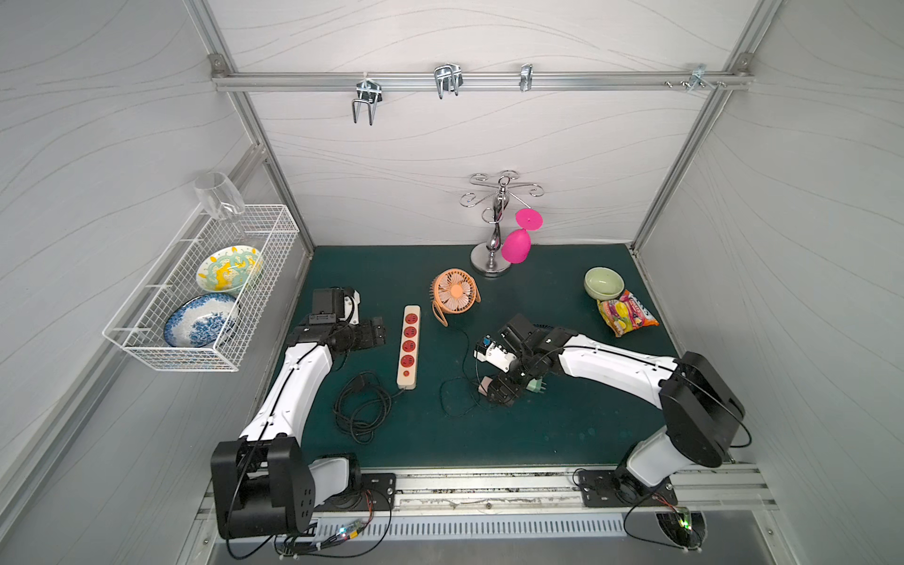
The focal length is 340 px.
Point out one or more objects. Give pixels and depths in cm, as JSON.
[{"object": "blue white patterned plate", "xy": [197, 321], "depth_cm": 63.9}, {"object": "clear glass cup", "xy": [213, 188], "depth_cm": 64.8}, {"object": "pink plastic goblet", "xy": [516, 248], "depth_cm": 101.7}, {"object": "chrome cup holder stand", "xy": [488, 259], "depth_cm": 118.9}, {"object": "white wire basket", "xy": [209, 302], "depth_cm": 64.3}, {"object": "aluminium top rail", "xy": [221, 81], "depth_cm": 78.7}]
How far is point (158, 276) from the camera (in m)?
0.634
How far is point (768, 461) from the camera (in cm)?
75.8
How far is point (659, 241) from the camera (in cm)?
119.8
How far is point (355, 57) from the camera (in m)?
0.815
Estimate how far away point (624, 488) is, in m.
0.663
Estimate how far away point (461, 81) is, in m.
0.794
